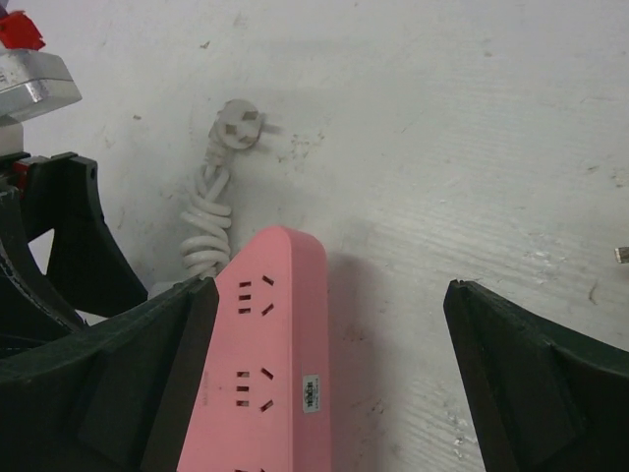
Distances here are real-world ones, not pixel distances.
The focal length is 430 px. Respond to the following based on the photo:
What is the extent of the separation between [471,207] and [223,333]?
14.1cm

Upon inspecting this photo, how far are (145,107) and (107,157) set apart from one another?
0.062 m

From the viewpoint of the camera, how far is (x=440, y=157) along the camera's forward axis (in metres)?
0.233

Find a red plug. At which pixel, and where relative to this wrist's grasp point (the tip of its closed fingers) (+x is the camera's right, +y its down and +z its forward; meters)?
(16, 28), offset (-0.144, -0.115, 0.055)

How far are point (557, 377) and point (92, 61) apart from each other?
1.706 ft

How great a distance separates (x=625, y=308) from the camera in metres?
0.174

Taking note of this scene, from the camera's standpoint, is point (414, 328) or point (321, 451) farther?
point (414, 328)

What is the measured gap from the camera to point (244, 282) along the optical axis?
20.9cm

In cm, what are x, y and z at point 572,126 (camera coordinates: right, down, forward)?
(12.6, -5.4, 20.0)

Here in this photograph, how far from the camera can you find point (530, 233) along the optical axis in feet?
0.660

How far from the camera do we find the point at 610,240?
0.182 m

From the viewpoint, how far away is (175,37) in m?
0.391

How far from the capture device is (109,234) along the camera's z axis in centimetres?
28.5

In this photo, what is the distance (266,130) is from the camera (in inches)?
12.11

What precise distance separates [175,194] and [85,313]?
108mm

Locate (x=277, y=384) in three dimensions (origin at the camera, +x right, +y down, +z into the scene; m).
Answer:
(-0.016, 0.064, 0.186)

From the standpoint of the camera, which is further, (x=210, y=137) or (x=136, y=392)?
(x=210, y=137)
